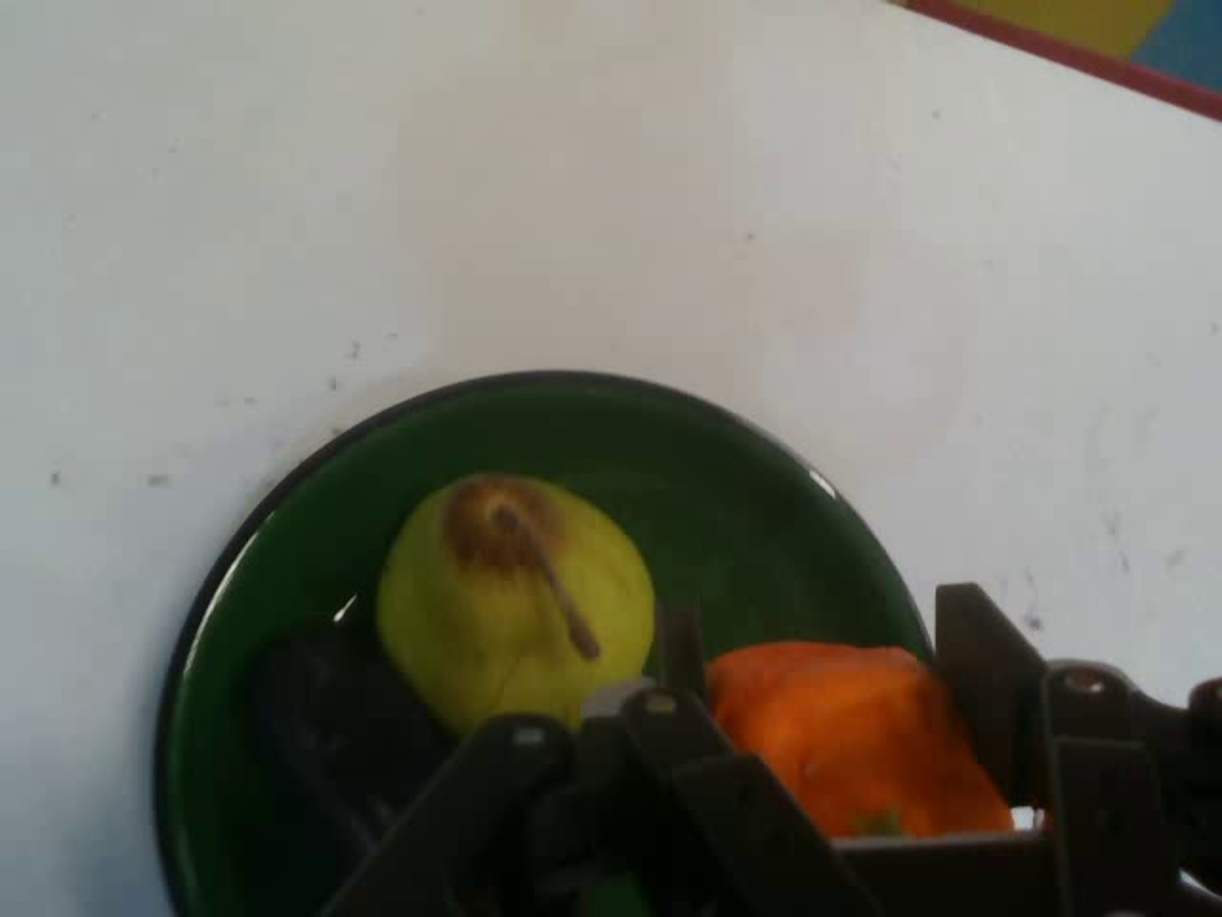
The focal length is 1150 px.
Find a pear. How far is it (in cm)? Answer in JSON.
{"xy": [514, 593], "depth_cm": 28.5}
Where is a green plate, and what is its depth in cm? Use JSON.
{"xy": [764, 497], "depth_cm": 36.7}
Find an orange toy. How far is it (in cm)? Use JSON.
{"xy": [850, 736], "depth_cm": 15.9}
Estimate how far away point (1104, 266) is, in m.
0.438
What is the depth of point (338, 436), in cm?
34.6
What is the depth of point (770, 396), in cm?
40.2
